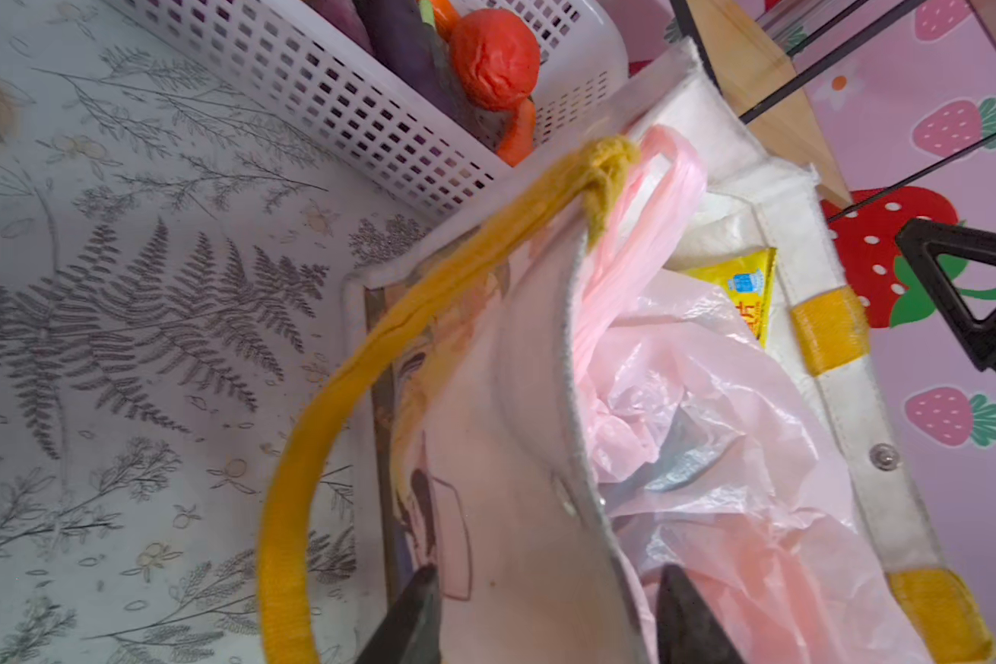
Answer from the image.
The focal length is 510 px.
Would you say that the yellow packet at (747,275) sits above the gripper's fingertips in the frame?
Yes.
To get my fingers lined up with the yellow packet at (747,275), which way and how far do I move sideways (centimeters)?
For the yellow packet at (747,275): 9.9 centimeters to the right.
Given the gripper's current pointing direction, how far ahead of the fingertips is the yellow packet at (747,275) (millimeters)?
The yellow packet at (747,275): 165 millimeters.
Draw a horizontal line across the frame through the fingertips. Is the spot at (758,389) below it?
No.
